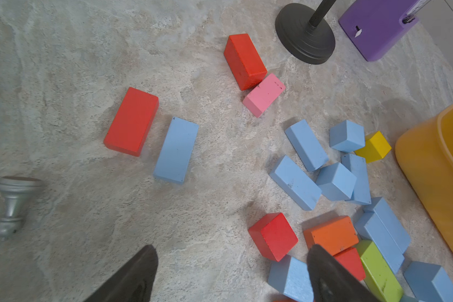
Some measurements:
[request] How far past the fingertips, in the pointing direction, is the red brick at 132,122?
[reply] ~3.9 in
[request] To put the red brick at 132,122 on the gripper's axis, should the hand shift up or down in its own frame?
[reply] up
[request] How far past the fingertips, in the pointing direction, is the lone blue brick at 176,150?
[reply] ~3.6 in
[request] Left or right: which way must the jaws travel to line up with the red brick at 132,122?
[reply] left
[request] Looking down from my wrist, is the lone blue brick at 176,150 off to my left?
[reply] yes
